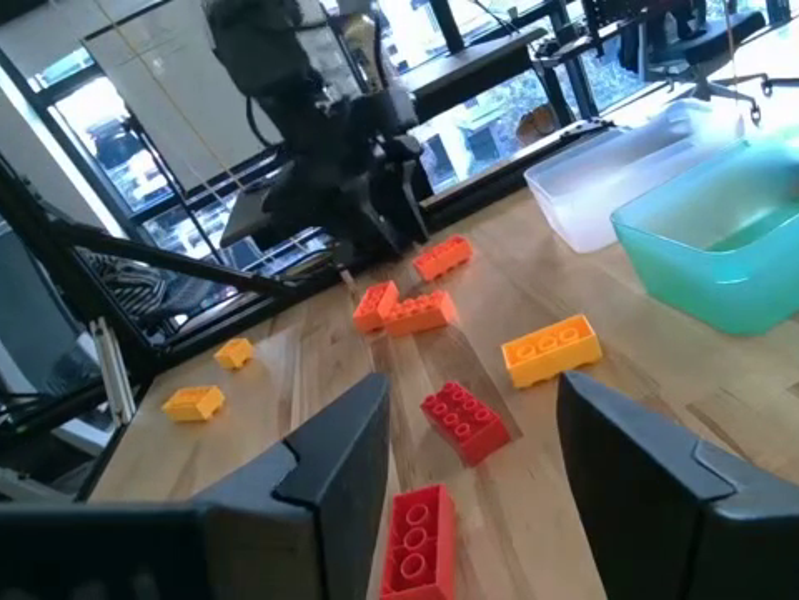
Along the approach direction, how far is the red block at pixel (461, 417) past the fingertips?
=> 21.2 centimeters.
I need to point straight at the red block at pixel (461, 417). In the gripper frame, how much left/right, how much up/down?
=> Right by 1.0 centimeters; down by 14.1 centimeters.
